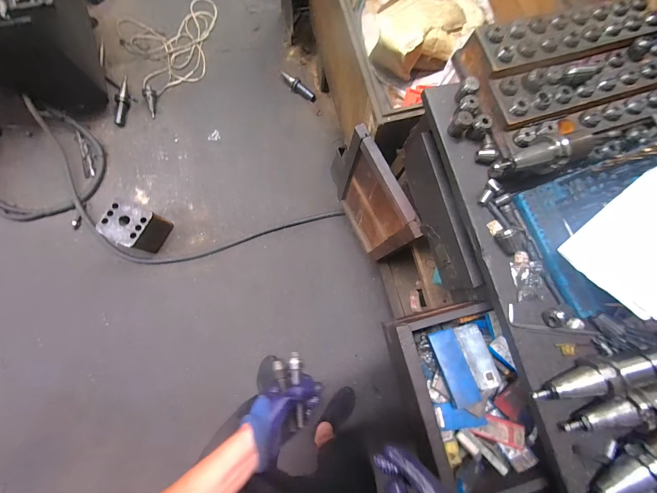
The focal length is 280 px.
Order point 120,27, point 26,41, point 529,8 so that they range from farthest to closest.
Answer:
point 120,27 → point 26,41 → point 529,8

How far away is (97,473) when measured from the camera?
1.06m

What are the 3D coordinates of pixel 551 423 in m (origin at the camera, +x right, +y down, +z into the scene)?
(0.351, 0.279, 0.438)

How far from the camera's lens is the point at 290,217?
126.9 cm

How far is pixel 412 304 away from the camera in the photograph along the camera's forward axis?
3.468 ft

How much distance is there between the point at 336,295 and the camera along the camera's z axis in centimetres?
122.8

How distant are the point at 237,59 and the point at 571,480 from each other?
1.77m

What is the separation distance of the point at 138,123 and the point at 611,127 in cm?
162.5

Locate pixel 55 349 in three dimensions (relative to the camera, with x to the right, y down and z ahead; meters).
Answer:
(-1.344, 0.506, 1.368)

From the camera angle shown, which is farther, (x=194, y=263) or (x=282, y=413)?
(x=194, y=263)

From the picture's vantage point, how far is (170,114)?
1.30 metres

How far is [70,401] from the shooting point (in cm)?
111.4

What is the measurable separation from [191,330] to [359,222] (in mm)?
850

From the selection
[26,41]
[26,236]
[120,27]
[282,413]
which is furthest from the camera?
[120,27]

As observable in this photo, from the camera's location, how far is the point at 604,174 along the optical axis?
0.46m

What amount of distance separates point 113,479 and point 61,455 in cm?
22.4

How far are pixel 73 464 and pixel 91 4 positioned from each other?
1.95 meters

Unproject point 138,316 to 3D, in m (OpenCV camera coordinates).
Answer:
(-0.804, 0.297, 1.177)

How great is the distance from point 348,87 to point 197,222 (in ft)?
2.75

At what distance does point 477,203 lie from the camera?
0.49m

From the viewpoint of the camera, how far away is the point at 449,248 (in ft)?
1.85

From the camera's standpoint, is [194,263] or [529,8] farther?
[194,263]

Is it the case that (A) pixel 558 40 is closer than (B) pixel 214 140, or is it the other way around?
(A) pixel 558 40
